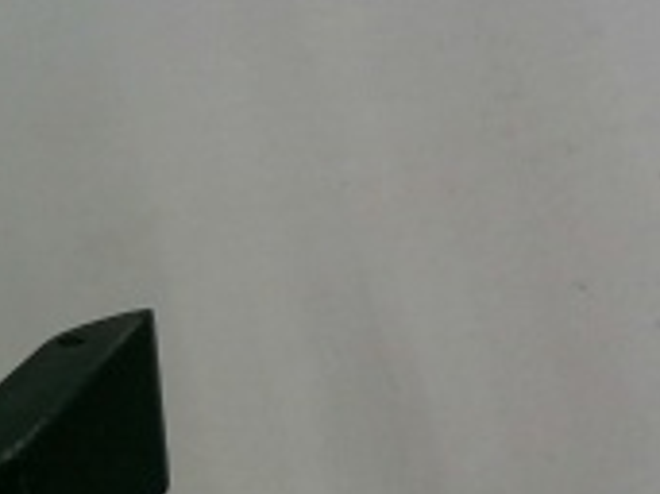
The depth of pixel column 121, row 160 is 25.6 cm.
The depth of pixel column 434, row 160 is 25.4 cm.
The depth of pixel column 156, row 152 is 25.7 cm.
